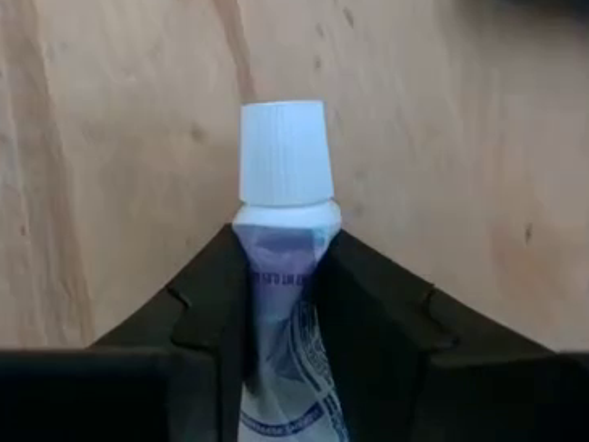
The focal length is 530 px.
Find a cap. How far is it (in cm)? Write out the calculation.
Position in the image: (283, 149)
Edge pixels: (287, 102), (287, 205)
Span in pixels = 205 - 102 = 103 px
Physical span ≈ 1.8 cm
Distance from the camera = focal length · physical span / span in pixels = 530 · 1.8 / 103 = 9.3 cm
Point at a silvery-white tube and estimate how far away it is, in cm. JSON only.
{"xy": [286, 223], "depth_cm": 8.9}
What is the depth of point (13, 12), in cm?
11.7
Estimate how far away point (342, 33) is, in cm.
11.6
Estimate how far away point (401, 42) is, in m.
0.12
